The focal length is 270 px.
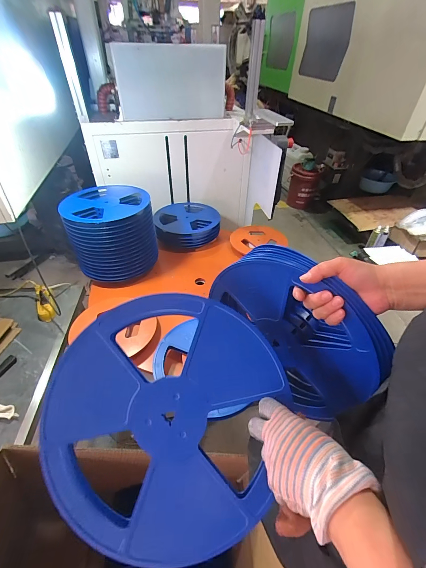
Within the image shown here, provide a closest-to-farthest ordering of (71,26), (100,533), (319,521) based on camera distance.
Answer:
(319,521) → (100,533) → (71,26)

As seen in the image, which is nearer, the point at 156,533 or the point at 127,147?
the point at 156,533

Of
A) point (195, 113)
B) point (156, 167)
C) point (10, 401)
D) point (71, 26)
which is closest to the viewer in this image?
point (10, 401)

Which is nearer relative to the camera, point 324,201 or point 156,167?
point 156,167

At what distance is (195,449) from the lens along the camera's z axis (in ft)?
1.133

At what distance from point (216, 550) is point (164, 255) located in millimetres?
1009

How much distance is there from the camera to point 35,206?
5.709 ft

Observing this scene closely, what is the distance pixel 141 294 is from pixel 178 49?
3.046ft

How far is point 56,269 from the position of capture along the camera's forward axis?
6.073ft

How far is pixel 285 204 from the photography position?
273.8 cm

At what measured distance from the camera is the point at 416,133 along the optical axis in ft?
5.612

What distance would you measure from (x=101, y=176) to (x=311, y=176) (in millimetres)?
2029

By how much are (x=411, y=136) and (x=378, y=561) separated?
2.211 m

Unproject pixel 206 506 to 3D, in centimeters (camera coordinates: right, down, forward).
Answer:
(-0.8, 27.5, 33.5)

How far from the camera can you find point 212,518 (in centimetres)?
33.2

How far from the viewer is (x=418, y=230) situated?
192.9cm

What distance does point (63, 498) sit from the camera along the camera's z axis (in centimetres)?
33.5

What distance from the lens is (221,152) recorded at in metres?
1.342

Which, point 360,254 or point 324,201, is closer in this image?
point 360,254

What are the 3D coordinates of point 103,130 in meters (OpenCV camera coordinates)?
(-0.444, -0.625, 1.105)

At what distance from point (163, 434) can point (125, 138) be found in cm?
119.8

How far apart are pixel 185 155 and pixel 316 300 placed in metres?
1.176

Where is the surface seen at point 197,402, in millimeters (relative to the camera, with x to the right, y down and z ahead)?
(-20, 155, 355)
